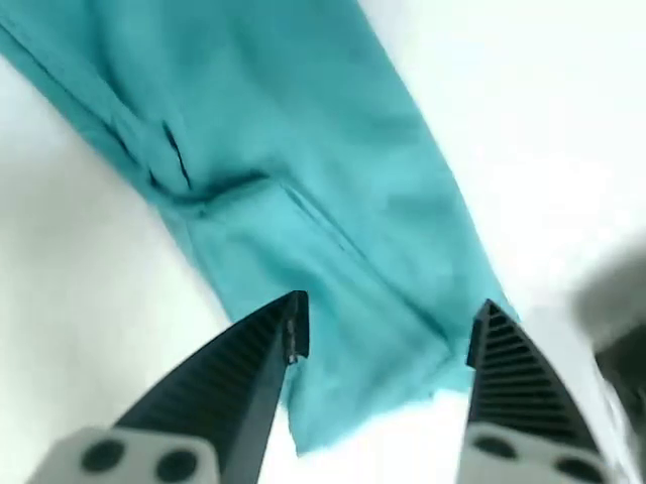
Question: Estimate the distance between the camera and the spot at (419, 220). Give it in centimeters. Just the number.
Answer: 22.0

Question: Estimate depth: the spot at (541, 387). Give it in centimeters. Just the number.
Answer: 9.3

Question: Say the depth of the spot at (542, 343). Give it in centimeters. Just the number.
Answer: 24.8

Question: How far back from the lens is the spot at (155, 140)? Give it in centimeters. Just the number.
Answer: 20.3

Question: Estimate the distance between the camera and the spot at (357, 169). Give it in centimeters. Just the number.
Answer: 21.2

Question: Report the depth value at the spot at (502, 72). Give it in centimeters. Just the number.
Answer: 21.9

